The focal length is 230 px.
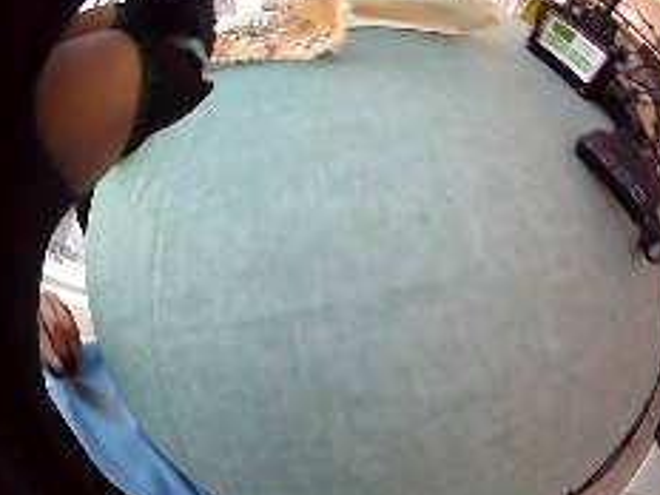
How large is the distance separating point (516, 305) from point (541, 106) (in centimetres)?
20.6

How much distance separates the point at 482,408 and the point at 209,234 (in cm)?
19.1

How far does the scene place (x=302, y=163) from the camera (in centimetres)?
14.3

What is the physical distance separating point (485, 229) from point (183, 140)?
0.247m

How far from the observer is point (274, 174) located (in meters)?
0.143

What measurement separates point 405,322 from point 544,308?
88 mm

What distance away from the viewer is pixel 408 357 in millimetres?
104

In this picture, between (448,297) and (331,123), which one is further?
(331,123)

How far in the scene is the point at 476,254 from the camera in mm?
110

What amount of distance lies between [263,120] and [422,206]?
13.5cm

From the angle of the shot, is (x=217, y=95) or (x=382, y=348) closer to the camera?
(x=382, y=348)

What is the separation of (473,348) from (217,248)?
15.5 centimetres

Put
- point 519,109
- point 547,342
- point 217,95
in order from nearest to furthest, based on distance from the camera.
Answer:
point 547,342 < point 519,109 < point 217,95

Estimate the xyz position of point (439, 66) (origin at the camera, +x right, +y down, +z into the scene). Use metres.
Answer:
(0.097, -0.171, 0.158)

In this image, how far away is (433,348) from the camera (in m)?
0.102

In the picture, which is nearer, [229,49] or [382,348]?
[382,348]

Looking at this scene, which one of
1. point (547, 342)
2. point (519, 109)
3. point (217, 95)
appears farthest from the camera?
point (217, 95)

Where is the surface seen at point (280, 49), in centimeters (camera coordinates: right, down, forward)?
(-6.2, -20.4, 18.3)

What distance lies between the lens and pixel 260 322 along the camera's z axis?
0.120 metres

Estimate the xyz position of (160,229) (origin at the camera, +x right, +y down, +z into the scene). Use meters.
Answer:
(-0.129, -0.011, 0.147)

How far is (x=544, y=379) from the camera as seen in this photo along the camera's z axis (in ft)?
0.266

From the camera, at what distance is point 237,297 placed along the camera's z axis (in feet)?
0.412

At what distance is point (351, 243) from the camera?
12.4 cm
